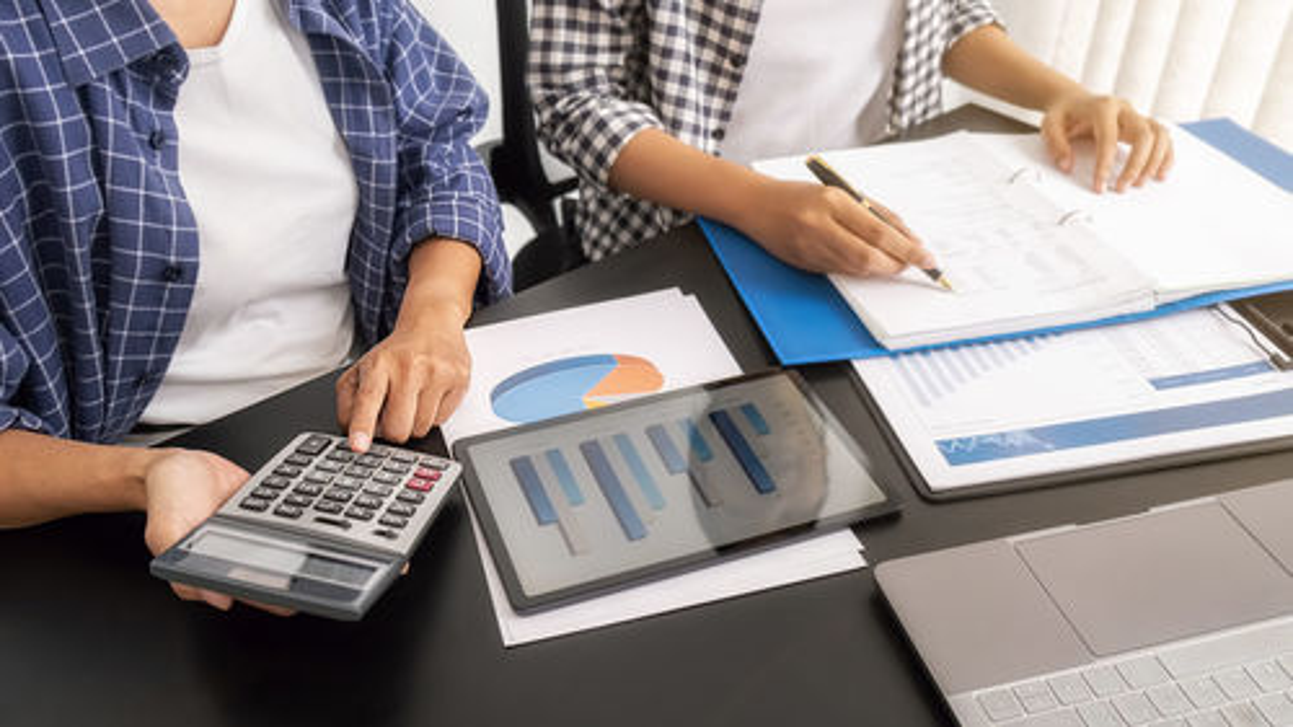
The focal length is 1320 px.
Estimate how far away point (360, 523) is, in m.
0.688
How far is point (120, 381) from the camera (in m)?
0.887
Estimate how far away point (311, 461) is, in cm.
73.0
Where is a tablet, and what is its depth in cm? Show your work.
Position in the image: (663, 485)
Opposite edges: (482, 516), (859, 448)
Apparent size = sqrt((859 - 482)^2 + (516 - 448)^2) = 383 px
Actual size: about 21.4 cm
Depth = focal length * actual size / apparent size = 1320 * 21.4 / 383 = 73.8 cm
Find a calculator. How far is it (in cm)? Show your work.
Position in the image: (316, 526)
Opposite edges: (156, 575), (461, 469)
Apparent size = sqrt((461 - 156)^2 + (575 - 469)^2) = 323 px
Actual size: about 16.7 cm
Depth = focal length * actual size / apparent size = 1320 * 16.7 / 323 = 68.2 cm
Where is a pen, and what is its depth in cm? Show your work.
Position in the image: (865, 203)
Opposite edges: (810, 156), (950, 285)
Apparent size = sqrt((950 - 810)^2 + (285 - 156)^2) = 190 px
Actual size: about 14.0 cm
Depth = focal length * actual size / apparent size = 1320 * 14.0 / 190 = 97.3 cm
